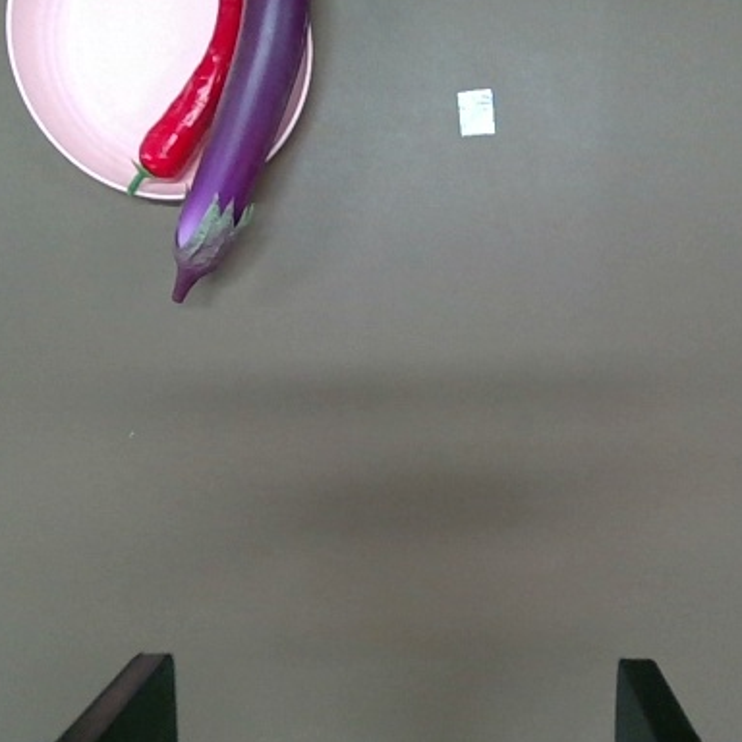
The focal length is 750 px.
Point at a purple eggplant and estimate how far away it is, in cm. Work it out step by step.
Position in the image: (271, 47)
Edges: (220, 106), (280, 122)
Span in the image = √((280 − 220)² + (122 − 106)²) = 62 px
Real span ≈ 3.7 cm
Distance = focal length × real span ÷ span in the image = 750 × 3.7 ÷ 62 = 44.8 cm
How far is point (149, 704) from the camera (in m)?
0.137
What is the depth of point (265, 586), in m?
0.597
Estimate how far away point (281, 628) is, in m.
0.605
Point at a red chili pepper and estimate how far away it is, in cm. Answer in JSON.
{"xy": [176, 134], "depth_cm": 49.0}
